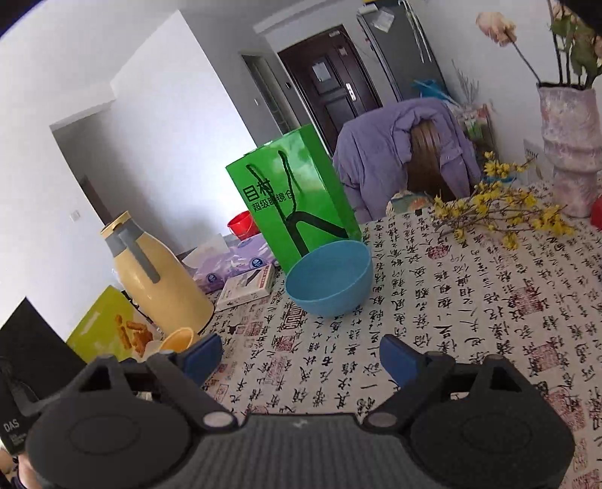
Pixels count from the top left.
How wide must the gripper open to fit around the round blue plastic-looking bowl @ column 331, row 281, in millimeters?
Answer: It measures about 136mm.
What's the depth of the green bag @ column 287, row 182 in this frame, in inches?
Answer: That's 18.8in.
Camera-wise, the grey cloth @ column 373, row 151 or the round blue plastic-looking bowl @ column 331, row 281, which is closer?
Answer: That would be the round blue plastic-looking bowl.
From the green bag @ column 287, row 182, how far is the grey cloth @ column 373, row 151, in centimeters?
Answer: About 66.4cm apart.
